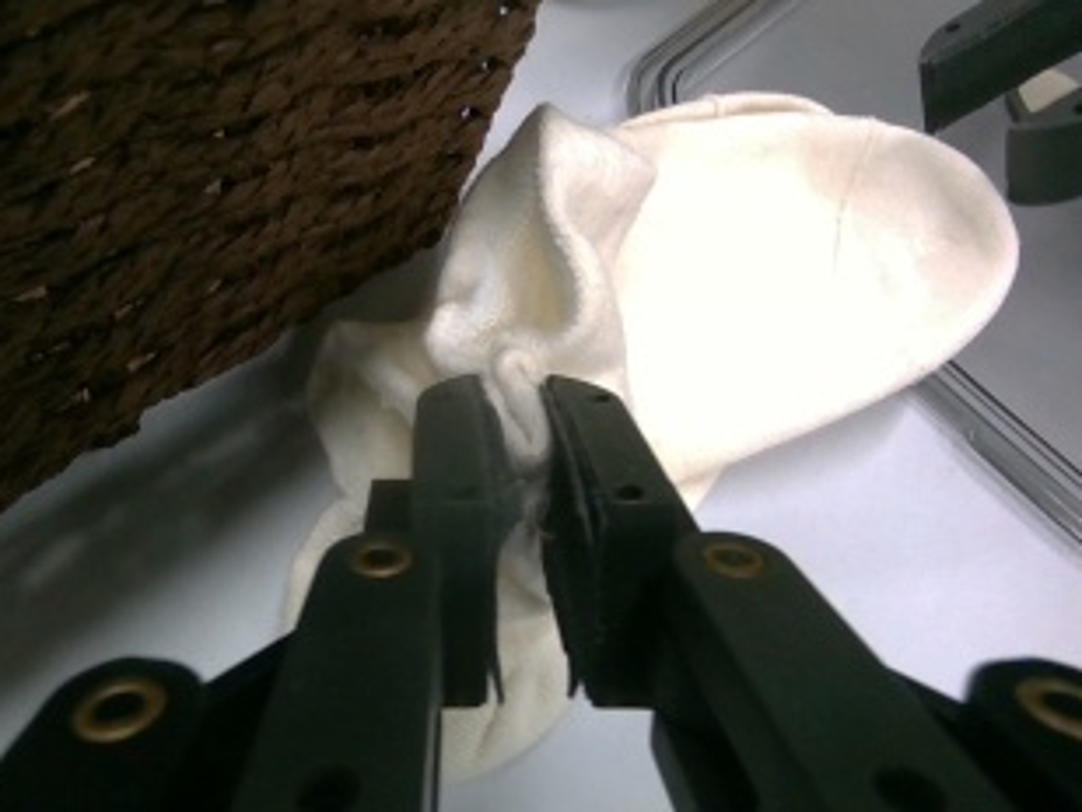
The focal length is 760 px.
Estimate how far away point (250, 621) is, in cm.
12.9
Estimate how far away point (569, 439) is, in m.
0.089
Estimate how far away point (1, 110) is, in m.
0.066
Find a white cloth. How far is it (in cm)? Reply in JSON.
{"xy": [737, 260], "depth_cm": 16.0}
